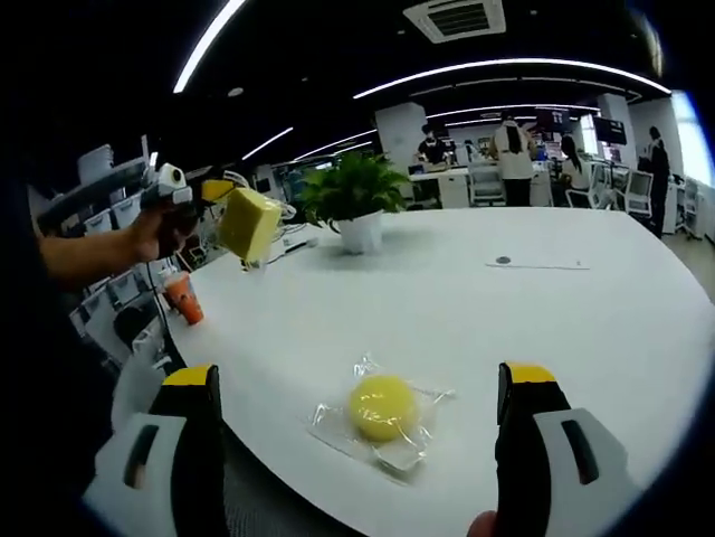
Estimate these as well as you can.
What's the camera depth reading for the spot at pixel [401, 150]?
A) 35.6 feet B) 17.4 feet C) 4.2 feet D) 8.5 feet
B)

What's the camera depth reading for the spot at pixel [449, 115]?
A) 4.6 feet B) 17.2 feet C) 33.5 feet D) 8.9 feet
B)

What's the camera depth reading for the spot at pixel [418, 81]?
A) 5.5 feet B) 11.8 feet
B)

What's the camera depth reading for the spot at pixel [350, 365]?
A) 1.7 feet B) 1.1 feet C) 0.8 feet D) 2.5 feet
B)

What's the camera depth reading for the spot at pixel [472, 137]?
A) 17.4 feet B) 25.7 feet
A)

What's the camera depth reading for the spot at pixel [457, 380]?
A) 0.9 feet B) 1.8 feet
A)

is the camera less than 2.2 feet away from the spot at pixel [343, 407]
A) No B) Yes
B)

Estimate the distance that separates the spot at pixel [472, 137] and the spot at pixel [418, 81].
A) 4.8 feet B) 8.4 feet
B)

